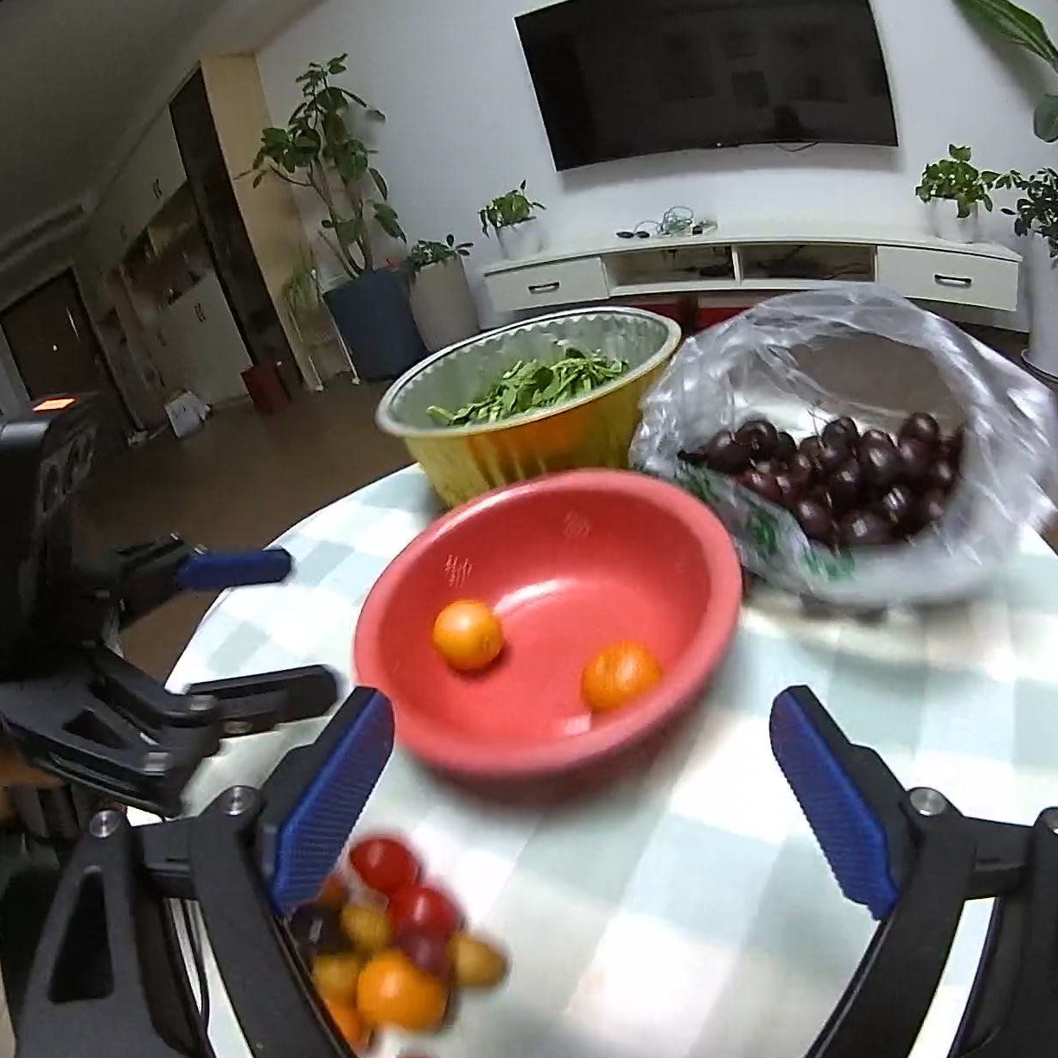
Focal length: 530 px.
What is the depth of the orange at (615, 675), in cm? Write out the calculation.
Real span ≈ 3.7 cm
Opposite edges: (583, 695), (651, 654)
Span in pixels = √((651 − 583)² + (695 − 654)²) = 79 px
Depth = focal length × real span ÷ span in pixels = 530 × 3.7 ÷ 79 = 24.8 cm
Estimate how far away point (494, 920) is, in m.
0.182
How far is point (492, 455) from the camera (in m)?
0.333
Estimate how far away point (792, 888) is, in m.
0.168
